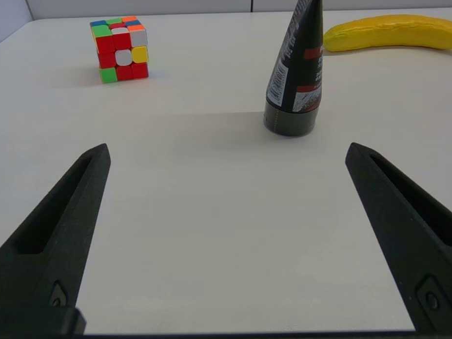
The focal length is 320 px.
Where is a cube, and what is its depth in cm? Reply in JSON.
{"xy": [120, 33], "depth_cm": 34.1}
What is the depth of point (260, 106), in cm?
32.5
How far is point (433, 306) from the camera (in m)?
0.074
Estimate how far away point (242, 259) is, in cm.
19.3
